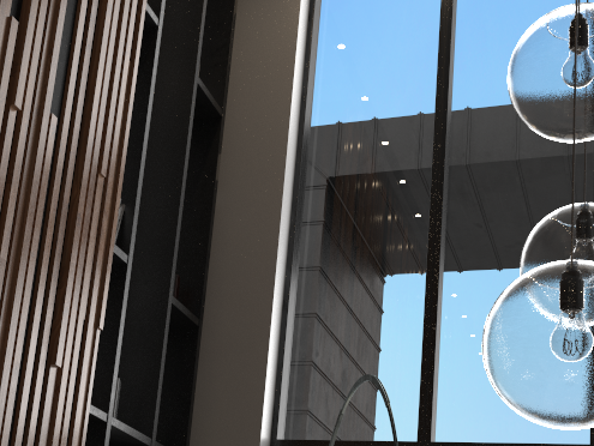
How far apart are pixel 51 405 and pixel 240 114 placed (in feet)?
9.60

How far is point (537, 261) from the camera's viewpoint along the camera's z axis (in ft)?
6.93

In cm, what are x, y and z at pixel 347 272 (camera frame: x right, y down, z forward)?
(29, 30, 625)

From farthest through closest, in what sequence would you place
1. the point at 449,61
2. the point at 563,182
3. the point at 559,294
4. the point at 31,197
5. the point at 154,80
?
1. the point at 449,61
2. the point at 563,182
3. the point at 154,80
4. the point at 31,197
5. the point at 559,294

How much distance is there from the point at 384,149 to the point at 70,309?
9.06ft

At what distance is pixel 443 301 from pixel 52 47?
2.71 m

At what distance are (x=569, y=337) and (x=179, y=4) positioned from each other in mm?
5352

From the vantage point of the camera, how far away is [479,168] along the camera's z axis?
6.28m

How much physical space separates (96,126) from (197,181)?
1834 millimetres

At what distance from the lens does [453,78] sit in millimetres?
6578

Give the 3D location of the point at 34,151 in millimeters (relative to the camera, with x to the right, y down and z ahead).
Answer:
(-1032, -282, 4141)

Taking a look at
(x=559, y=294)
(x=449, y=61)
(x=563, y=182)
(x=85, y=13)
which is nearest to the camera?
(x=559, y=294)

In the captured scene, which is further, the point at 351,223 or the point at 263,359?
the point at 351,223

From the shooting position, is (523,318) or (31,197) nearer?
(523,318)

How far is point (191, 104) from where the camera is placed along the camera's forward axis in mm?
6138

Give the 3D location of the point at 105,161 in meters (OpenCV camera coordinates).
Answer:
(-0.85, -0.27, 4.69)

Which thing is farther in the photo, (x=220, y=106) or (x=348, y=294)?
(x=220, y=106)

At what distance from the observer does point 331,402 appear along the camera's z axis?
5.93 meters

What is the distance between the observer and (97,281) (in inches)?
179

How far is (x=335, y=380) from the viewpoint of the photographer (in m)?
5.98

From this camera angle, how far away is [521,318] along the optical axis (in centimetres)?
146

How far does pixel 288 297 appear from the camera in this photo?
617cm

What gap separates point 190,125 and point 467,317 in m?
1.89
